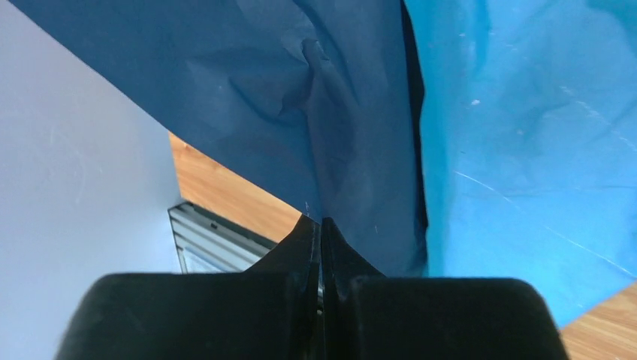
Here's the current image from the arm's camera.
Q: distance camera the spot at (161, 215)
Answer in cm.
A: 52.0 cm or so.
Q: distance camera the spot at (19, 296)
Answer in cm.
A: 38.8 cm or so.
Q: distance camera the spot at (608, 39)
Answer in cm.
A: 14.9 cm or so.
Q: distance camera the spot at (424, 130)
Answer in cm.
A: 20.5 cm or so.
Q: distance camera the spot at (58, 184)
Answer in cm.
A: 38.9 cm or so.
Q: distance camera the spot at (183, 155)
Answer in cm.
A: 44.5 cm or so.
